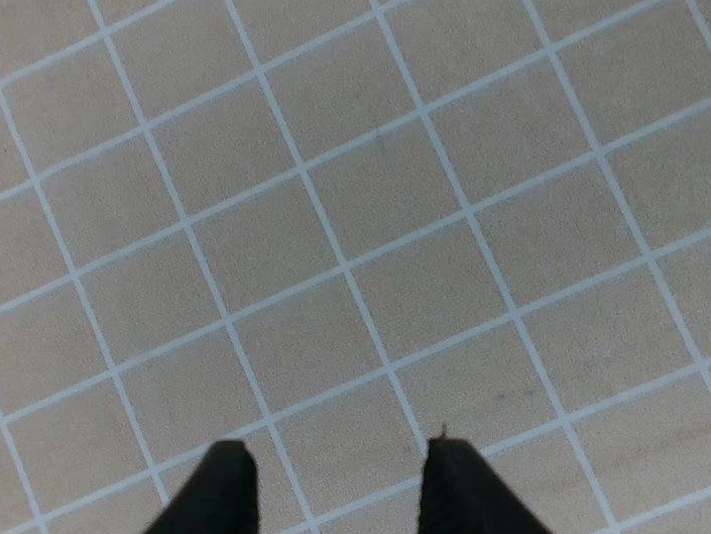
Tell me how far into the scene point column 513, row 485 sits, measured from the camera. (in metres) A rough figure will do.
about 0.31 metres
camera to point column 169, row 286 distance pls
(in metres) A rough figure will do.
about 0.33 metres
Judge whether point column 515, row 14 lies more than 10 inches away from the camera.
yes
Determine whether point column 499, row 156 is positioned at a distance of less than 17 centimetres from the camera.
no
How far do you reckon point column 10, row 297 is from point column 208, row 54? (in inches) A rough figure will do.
about 5 inches
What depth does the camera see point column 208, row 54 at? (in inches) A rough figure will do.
about 13 inches
